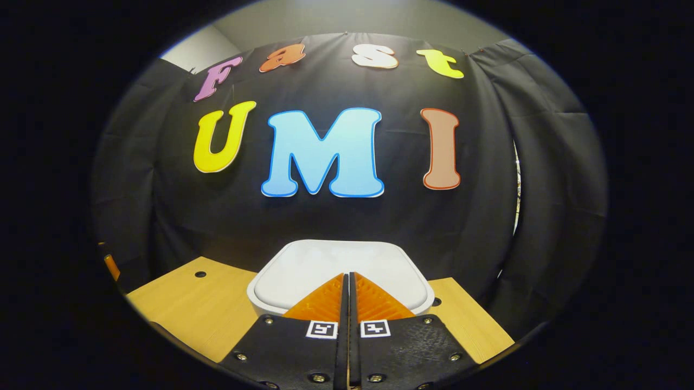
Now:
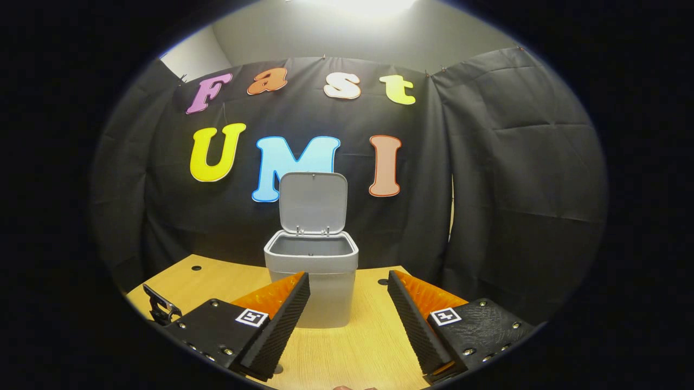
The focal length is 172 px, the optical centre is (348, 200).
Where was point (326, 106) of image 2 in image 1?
[357, 75]
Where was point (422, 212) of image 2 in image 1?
[484, 211]
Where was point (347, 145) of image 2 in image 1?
[390, 119]
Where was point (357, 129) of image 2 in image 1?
[401, 100]
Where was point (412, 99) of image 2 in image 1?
[459, 74]
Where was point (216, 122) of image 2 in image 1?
[224, 105]
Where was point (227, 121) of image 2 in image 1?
[235, 101]
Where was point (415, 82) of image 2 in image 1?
[456, 58]
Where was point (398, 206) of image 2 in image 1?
[457, 203]
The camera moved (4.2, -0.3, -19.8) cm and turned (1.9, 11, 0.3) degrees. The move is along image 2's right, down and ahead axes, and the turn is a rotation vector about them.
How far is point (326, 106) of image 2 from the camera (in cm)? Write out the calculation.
Same point in image 1: (357, 75)
Lens distortion: too large to triangulate
Depth by eye ≈ 66.6 cm
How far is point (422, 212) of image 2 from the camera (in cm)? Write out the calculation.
Same point in image 1: (484, 211)
Lens distortion: too large to triangulate
Depth by eye ≈ 76.7 cm
